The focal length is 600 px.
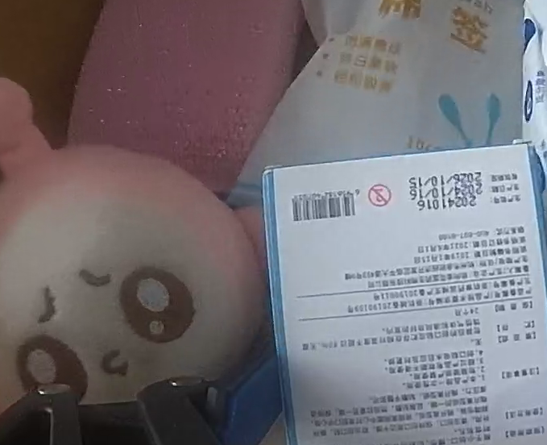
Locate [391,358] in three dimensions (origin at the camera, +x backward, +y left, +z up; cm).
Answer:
(-12.5, -2.4, -2.9)

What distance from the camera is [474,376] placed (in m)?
0.120

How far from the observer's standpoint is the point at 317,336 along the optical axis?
0.425 ft

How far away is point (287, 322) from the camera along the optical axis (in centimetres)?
13.2

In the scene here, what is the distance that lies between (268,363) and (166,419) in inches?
1.53

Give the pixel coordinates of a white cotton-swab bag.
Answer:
[409, 50]

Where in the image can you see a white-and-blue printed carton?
(409,308)

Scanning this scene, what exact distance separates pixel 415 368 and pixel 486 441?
2.2 centimetres

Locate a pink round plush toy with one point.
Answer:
(95, 276)

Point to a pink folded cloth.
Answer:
(192, 50)

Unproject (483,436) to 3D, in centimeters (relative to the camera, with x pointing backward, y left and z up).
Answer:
(-11.7, -4.3, -4.6)

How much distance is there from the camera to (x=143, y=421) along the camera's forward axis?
93mm

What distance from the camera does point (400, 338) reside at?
125 mm

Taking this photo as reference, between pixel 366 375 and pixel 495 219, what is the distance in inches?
1.73

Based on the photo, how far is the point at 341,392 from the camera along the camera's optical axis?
12.6 centimetres

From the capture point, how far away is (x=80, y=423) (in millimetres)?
92

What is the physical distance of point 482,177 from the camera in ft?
0.423

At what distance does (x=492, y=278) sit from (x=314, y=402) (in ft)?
0.154
